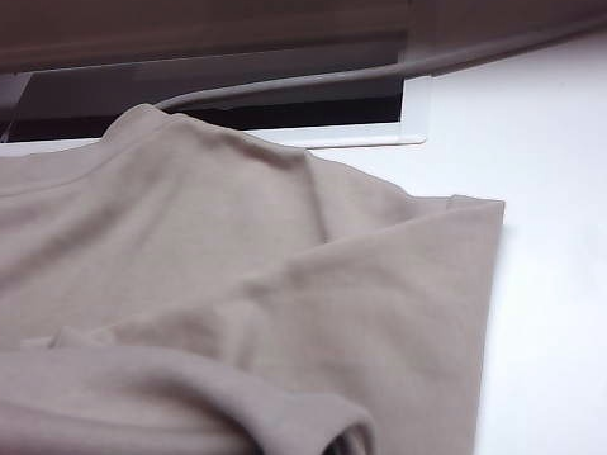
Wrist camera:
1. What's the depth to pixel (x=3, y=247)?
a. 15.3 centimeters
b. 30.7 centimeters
b.
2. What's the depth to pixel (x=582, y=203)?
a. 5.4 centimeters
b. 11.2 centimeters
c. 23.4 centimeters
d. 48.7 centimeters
c.
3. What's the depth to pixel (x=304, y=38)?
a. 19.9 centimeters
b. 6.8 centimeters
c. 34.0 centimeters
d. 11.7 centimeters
c.
